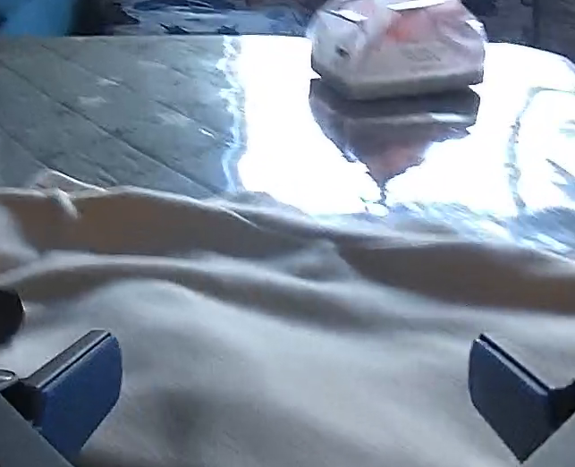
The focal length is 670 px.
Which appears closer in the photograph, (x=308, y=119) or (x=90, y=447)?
(x=90, y=447)

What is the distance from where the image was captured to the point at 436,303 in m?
0.229

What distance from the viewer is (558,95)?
0.495 m

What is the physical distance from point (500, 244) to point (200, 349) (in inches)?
4.73

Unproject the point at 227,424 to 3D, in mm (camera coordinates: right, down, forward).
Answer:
(-16, 50, 169)

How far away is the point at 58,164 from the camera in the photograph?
0.368 m

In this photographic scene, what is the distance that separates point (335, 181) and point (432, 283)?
5.19 inches

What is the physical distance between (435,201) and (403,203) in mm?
17

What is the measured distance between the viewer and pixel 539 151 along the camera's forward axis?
40.0 centimetres

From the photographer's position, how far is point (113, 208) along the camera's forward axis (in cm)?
27.1

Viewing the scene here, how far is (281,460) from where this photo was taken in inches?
6.29

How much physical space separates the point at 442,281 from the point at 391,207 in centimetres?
10.0

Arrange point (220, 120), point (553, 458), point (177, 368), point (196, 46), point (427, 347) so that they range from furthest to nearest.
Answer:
point (196, 46) > point (220, 120) > point (427, 347) > point (177, 368) > point (553, 458)

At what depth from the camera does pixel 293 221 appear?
26.7 cm

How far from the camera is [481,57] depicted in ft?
1.574

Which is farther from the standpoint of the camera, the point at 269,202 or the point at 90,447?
the point at 269,202

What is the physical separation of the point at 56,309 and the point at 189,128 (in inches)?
8.84

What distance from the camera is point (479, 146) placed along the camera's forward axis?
1.317 ft

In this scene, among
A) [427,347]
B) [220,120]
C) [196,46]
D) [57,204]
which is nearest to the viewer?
[427,347]

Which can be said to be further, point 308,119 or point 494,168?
point 308,119

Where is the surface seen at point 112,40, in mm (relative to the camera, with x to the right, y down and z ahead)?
(-167, -181, 598)

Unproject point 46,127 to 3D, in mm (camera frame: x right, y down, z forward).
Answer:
(-159, -68, 414)

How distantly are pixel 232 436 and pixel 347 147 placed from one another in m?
0.259
